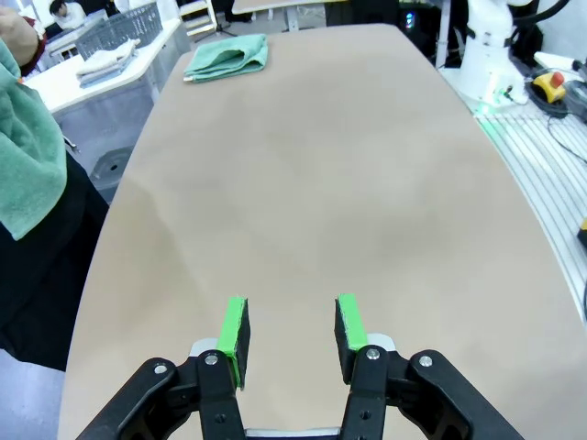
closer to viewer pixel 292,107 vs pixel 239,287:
Pixel 239,287.
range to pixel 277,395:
27.6 cm.
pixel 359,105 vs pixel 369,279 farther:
Pixel 359,105.
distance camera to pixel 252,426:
26.0 cm.
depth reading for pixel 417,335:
29.2 cm.
